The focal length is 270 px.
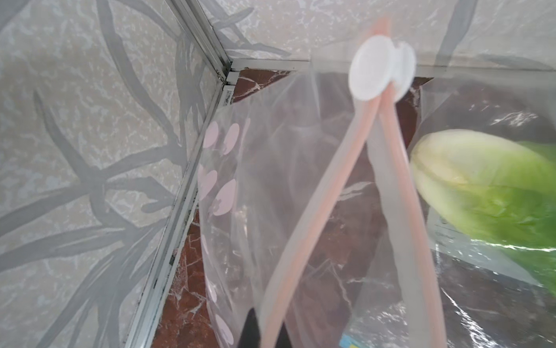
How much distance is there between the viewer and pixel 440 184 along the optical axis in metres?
0.296

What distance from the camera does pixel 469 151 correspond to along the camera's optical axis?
278 millimetres

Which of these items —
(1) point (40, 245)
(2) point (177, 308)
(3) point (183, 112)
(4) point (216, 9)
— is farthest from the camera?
(3) point (183, 112)

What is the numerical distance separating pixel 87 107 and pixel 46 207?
0.119m

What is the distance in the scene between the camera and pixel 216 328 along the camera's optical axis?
363 mm

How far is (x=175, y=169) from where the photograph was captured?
0.487 meters

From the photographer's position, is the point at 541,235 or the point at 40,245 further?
the point at 40,245

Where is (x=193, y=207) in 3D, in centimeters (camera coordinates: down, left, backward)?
(5.3, 14.4, -44.5)

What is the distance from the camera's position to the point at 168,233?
0.453m

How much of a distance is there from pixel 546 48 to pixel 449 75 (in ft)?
0.369

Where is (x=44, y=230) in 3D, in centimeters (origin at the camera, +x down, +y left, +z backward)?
(6.1, 27.1, -29.8)

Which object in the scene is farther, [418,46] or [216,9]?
[216,9]

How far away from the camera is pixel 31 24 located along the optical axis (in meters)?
0.256

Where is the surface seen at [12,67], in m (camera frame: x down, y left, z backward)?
(-0.097, 0.259, -0.249)

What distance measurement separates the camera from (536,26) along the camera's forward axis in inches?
13.58

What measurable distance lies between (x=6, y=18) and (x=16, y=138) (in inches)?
4.16

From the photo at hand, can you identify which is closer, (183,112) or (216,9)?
(216,9)

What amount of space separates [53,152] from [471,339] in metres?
0.503

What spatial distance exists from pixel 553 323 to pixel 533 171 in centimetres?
15.9

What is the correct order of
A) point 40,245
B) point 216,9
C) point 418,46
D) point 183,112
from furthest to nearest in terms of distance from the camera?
1. point 183,112
2. point 216,9
3. point 418,46
4. point 40,245

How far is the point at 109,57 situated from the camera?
337 mm

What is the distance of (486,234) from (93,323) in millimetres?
512

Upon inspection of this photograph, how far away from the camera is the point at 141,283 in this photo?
17.88 inches
